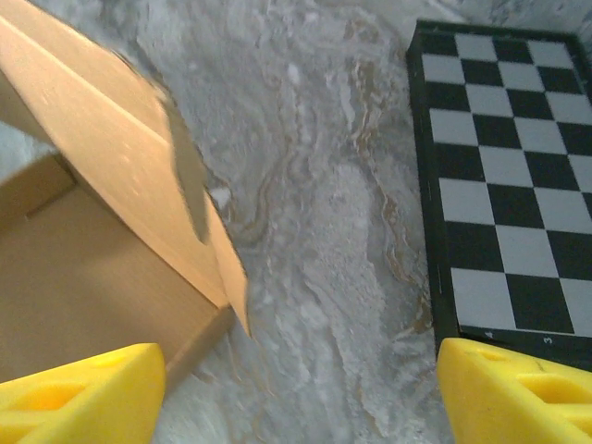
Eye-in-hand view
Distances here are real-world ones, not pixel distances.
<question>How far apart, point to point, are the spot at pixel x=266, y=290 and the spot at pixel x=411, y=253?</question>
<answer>12.6 centimetres.</answer>
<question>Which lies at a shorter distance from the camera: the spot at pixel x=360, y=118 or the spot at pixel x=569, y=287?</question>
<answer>The spot at pixel x=569, y=287.</answer>
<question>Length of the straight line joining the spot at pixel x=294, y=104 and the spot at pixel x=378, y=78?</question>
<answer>10.8 centimetres.</answer>
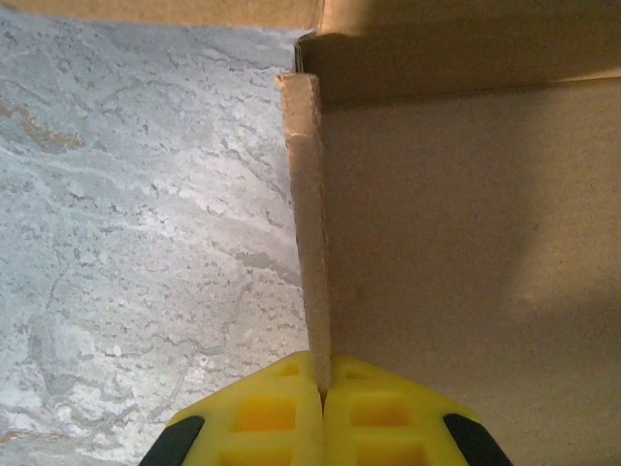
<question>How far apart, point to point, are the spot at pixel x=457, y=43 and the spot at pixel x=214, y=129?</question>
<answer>7.3 centimetres.</answer>
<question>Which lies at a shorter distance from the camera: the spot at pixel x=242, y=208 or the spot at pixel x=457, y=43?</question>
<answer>The spot at pixel x=457, y=43.</answer>
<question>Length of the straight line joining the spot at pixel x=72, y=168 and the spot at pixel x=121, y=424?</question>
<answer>8.3 centimetres.</answer>
